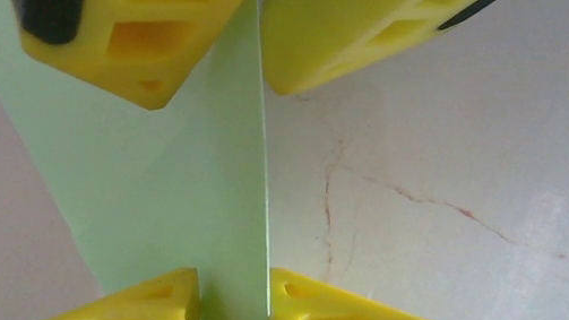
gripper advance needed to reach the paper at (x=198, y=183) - 3.2 cm
